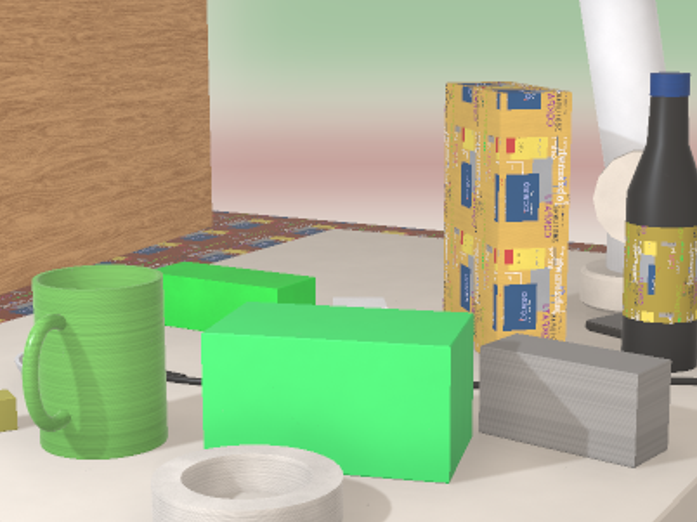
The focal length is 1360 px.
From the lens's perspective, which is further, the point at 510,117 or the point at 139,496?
the point at 510,117

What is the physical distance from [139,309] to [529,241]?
34.8 cm

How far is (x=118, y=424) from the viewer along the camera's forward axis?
872 mm

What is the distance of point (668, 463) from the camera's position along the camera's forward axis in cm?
86.4

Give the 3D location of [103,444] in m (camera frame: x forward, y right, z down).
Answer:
(0.872, -0.158, 0.118)

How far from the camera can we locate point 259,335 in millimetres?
841

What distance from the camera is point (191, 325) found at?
47.94 inches

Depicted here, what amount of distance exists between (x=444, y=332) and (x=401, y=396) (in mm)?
52

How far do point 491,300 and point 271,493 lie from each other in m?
0.339

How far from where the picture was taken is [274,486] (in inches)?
31.98

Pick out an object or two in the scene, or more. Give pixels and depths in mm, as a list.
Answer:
- bottle (664, 234): 1053 mm
- mug (97, 361): 861 mm
- block (574, 398): 874 mm

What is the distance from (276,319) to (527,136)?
0.290 metres

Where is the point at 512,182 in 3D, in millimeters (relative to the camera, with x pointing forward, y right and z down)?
(1064, 127, -61)

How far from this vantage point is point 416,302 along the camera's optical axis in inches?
52.16

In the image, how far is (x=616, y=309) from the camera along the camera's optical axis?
126.8 cm

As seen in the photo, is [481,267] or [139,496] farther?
[481,267]

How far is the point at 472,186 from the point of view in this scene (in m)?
1.127
